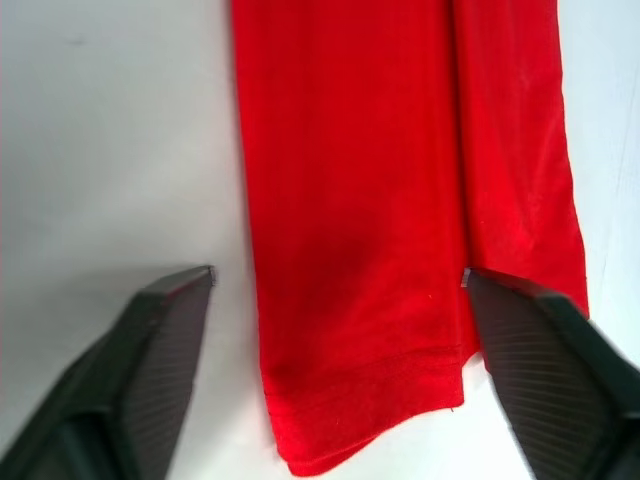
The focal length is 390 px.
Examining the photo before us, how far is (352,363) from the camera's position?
0.119m

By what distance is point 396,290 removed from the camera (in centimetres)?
13.2

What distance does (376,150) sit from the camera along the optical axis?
0.413 ft

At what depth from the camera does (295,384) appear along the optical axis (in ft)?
0.360

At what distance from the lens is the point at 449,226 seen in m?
0.148

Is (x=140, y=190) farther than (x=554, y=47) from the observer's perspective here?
No

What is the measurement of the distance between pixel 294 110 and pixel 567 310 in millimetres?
80

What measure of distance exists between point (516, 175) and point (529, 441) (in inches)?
5.20

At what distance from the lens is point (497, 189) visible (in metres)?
0.165

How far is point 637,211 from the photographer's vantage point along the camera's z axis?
29.8 cm

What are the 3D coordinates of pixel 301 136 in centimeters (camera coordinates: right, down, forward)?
(-0.5, -2.8, 10.9)

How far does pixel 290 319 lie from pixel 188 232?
1.46 inches

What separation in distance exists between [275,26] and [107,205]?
6.3 cm

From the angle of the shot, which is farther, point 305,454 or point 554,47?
point 554,47

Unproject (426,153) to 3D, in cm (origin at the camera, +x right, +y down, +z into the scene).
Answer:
(3.8, -3.0, 14.0)

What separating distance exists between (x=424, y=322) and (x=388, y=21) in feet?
0.336

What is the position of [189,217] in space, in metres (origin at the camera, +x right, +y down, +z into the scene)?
(-0.032, -0.005, 0.095)

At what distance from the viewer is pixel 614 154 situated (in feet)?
0.878

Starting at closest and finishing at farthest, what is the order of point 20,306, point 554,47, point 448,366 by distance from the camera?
point 20,306
point 448,366
point 554,47

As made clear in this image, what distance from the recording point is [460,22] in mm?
148

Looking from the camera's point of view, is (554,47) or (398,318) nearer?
(398,318)

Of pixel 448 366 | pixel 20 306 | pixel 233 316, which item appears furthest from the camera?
pixel 448 366

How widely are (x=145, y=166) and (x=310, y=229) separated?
46 millimetres
